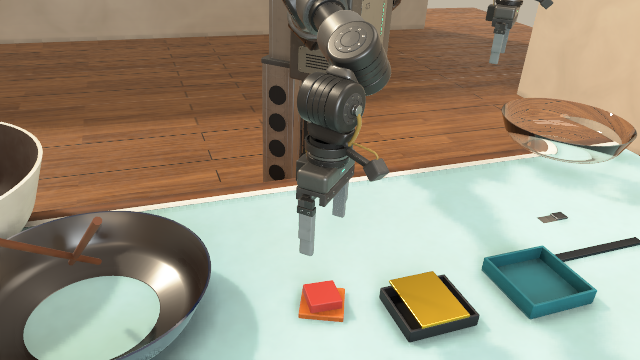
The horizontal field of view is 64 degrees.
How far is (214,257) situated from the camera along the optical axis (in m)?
0.985

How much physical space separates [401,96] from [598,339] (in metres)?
3.303

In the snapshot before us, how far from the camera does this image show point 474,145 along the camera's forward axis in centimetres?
327.0

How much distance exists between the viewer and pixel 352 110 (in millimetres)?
686

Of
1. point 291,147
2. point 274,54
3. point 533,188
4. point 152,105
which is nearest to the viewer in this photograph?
point 533,188

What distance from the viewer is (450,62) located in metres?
4.931

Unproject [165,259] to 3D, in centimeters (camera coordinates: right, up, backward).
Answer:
(-28.1, -14.4, -93.6)

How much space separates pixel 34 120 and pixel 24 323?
9.433ft

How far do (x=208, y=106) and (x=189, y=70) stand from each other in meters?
0.859

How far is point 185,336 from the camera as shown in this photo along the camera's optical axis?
0.808m

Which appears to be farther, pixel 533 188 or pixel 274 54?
pixel 274 54

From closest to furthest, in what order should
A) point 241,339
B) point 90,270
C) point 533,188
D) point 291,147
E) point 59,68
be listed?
point 241,339 → point 90,270 → point 533,188 → point 291,147 → point 59,68

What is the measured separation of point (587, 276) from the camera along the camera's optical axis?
98.9cm

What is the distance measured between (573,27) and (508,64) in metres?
1.387

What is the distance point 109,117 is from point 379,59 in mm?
3058

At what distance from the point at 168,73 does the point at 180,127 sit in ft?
3.734

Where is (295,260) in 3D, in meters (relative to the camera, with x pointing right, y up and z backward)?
(-0.047, -0.154, -0.989)

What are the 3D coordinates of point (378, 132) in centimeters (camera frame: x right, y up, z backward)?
(38.3, 31.1, -337.7)

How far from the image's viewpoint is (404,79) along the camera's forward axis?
14.426ft

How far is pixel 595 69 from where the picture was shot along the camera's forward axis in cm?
345.8

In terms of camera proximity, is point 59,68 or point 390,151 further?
point 59,68

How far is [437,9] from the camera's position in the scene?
7.310 meters

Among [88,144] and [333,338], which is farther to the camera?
[88,144]
